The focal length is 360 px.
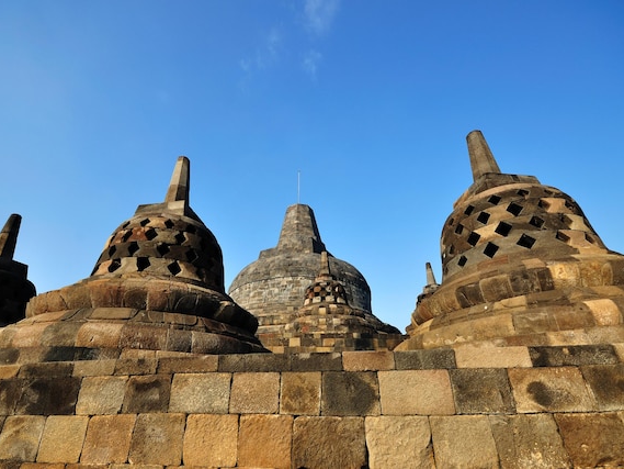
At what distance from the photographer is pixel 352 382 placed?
303 centimetres

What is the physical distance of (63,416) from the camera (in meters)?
3.16

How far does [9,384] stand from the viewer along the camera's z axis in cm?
338

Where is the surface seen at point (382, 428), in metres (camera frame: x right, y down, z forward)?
(0.54, 1.50, 2.80)

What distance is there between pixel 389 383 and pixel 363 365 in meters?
0.26

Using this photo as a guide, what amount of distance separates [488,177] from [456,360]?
4663 mm

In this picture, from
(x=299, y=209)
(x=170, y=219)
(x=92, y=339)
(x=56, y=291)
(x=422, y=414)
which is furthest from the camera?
(x=299, y=209)

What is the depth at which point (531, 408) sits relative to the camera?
2765mm

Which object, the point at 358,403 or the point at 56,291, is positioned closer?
the point at 358,403

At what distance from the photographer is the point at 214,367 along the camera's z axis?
3254mm

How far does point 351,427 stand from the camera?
2823mm

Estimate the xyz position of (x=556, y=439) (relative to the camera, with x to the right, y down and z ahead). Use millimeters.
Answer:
(1737, 1460, 2621)

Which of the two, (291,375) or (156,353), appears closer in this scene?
(291,375)

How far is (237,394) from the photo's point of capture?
3073 mm

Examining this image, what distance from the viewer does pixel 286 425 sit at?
113 inches

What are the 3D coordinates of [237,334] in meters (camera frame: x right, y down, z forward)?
(-1.12, 1.50, 5.40)

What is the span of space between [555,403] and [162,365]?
10.7ft

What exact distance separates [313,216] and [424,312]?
83.0 ft

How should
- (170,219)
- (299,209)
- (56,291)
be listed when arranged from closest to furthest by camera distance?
(56,291), (170,219), (299,209)

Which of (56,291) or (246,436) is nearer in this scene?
(246,436)

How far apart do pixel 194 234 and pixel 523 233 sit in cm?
541

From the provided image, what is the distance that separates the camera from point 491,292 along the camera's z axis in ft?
15.9

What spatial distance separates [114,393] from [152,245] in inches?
129
